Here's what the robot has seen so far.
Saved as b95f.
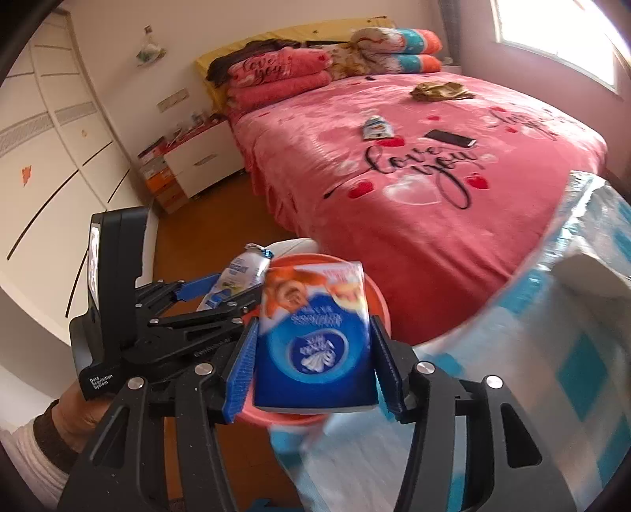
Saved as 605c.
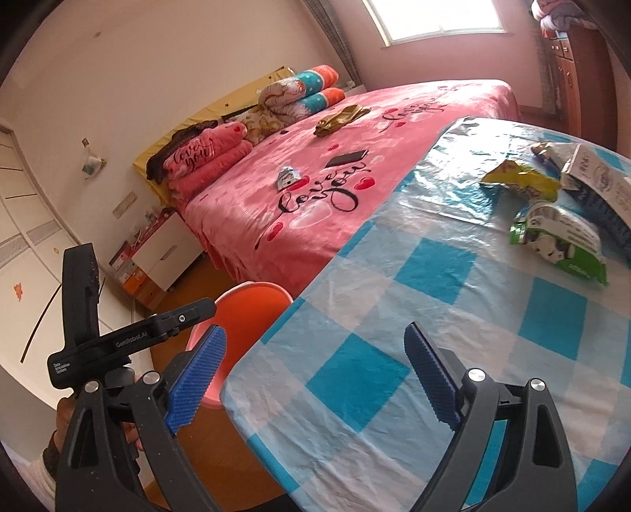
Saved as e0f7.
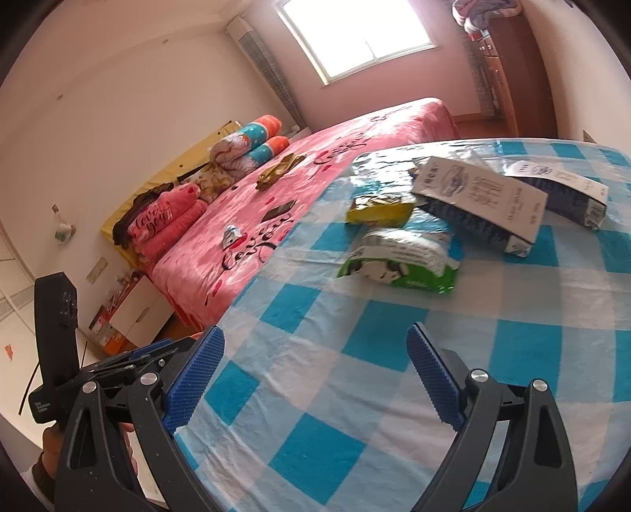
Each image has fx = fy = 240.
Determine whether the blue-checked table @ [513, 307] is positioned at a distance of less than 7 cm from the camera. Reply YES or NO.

NO

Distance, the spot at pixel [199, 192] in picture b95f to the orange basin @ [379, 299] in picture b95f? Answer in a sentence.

That's roughly 179.5 cm.

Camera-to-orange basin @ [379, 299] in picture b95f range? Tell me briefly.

About 25.4 cm from the camera.

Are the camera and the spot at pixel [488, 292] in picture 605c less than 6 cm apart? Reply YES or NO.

NO

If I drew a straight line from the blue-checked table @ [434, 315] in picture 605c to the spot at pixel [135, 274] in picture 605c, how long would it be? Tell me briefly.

Roughly 203.0 cm in a straight line.

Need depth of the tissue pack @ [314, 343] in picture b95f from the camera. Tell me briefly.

Somewhere near 9.8 cm.

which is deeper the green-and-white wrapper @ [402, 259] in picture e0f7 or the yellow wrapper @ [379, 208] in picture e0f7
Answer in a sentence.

The yellow wrapper is further away.

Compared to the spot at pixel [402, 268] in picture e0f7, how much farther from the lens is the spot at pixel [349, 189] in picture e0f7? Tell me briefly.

About 19.7 cm.

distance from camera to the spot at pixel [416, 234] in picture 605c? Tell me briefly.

About 22.1 cm.

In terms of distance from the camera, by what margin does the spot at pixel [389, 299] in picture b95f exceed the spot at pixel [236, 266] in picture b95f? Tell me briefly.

By about 11.2 cm.

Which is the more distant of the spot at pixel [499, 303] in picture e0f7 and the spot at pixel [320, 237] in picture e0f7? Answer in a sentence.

The spot at pixel [320, 237] in picture e0f7 is the farther one.

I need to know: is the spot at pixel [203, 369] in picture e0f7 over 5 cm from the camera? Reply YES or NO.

YES

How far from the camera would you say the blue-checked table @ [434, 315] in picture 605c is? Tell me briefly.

Around 16.2 cm.

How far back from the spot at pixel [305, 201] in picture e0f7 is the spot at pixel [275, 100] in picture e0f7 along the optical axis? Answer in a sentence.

The gap is 196.4 cm.

